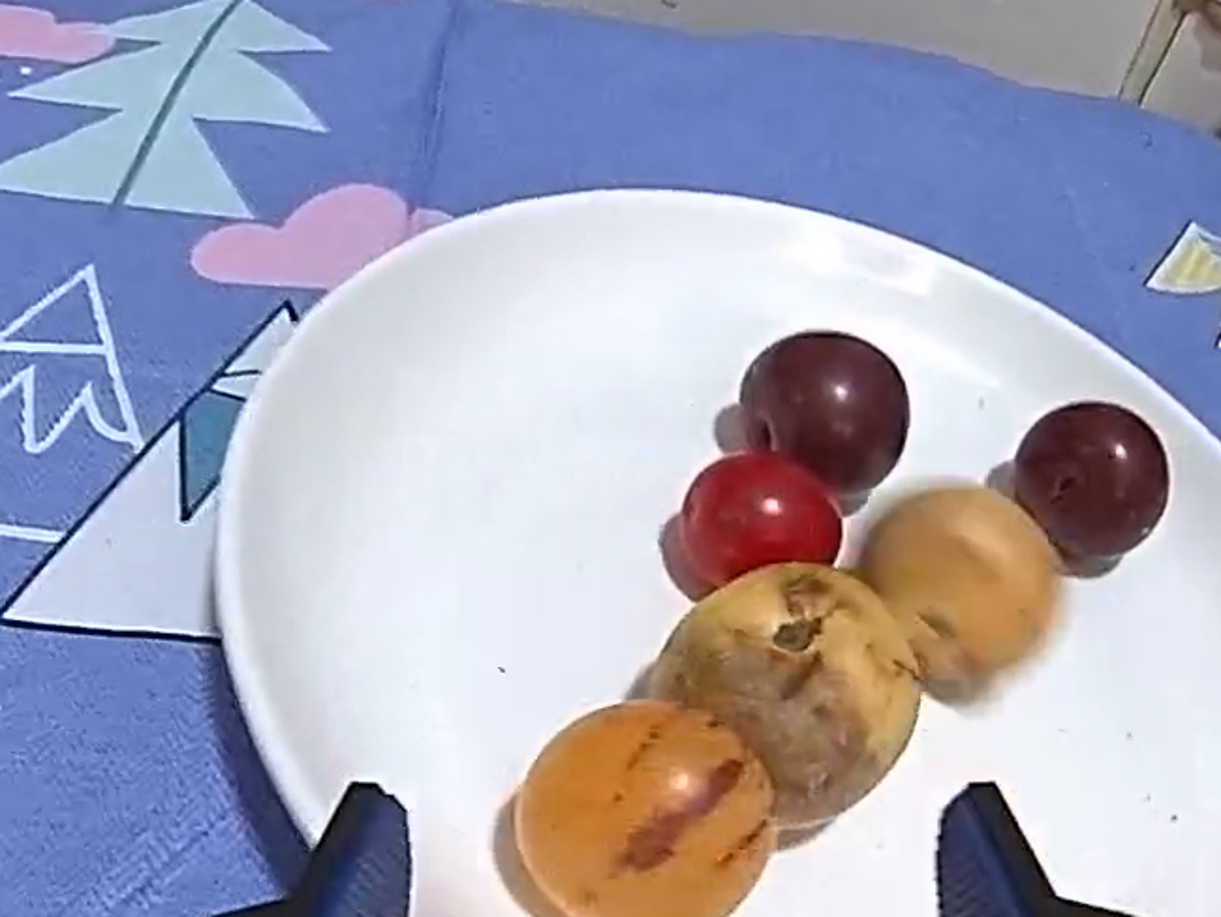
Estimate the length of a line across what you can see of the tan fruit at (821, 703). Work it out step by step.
True size ≈ 4.2 cm
Opposite edges: (712, 592), (886, 769)
Size in pixels = sqrt((886 - 712)^2 + (769 - 592)^2) = 248 px
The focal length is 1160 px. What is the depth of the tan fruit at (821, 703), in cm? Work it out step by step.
Depth = focal length * true size / size in pixels = 1160 * 4.2 / 248 = 19.6 cm
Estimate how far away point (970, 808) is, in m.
0.110
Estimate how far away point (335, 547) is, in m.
0.209
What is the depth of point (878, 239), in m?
0.314
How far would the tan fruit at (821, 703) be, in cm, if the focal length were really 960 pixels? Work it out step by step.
Depth = focal length * true size / size in pixels = 960 * 4.2 / 248 = 16.3 cm
